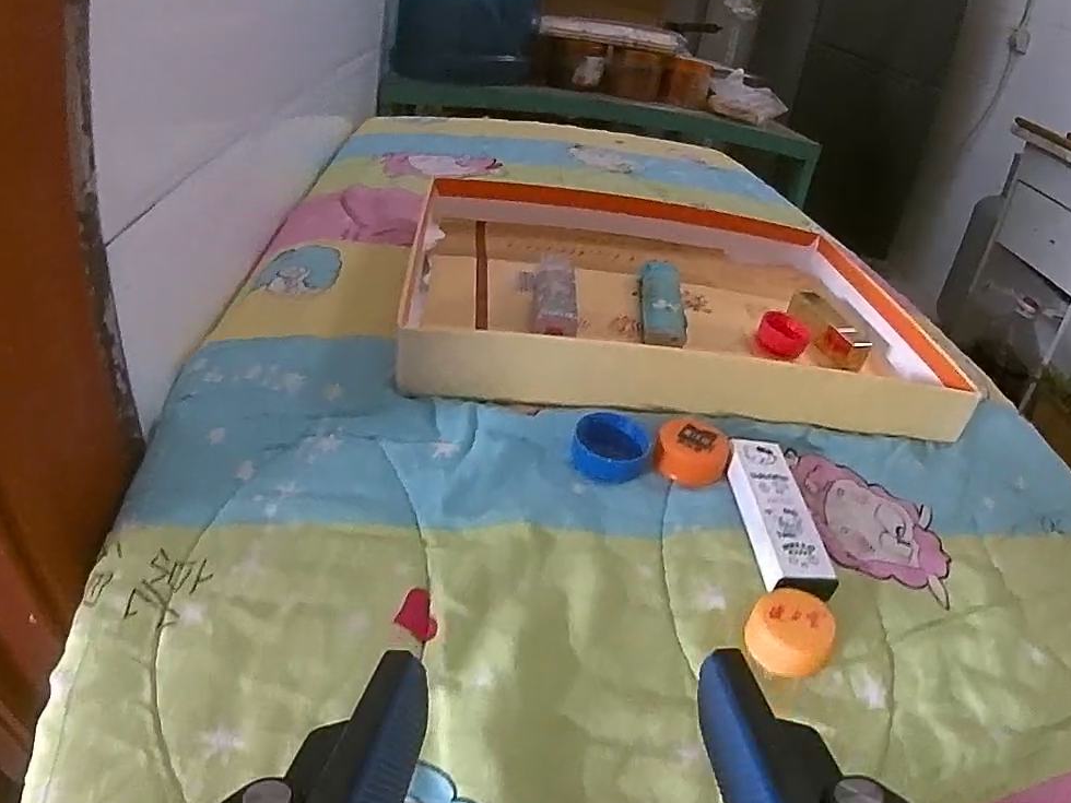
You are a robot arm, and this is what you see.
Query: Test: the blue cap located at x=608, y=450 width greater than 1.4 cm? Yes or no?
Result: Yes.
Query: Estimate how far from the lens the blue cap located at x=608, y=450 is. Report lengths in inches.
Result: The blue cap located at x=608, y=450 sits about 11 in away.
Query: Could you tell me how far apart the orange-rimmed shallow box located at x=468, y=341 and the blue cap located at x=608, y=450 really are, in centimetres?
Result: It's about 7 cm.
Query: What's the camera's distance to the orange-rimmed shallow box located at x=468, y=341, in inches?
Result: It's 10 in away.
